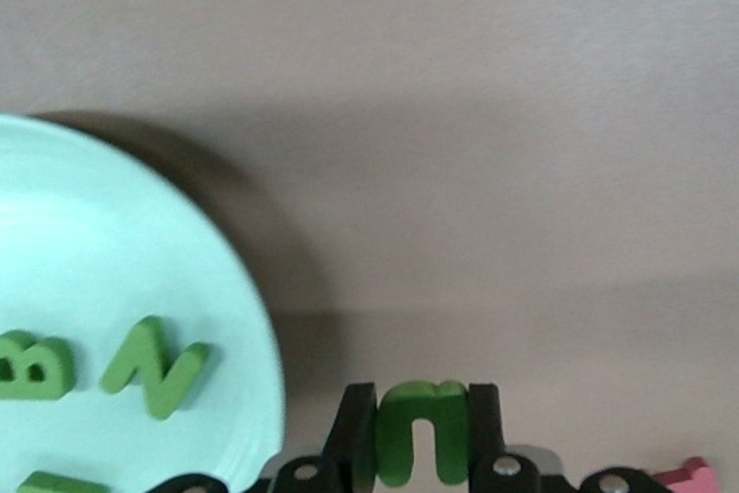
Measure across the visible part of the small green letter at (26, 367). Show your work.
True size ≈ 2.4 cm
Opposite edges: (26, 397), (28, 333)
Size in pixels = sqrt((28 - 26)^2 + (397 - 333)^2) = 64 px
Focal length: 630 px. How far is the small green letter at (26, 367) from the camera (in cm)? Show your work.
Distance = focal length * true size / size in pixels = 630 * 2.4 / 64 = 23.6 cm
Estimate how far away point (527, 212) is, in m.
0.236
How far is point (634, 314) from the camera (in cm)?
24.3
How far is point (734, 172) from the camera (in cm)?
23.4
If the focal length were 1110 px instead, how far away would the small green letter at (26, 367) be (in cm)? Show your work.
Distance = focal length * true size / size in pixels = 1110 * 2.4 / 64 = 41.6 cm
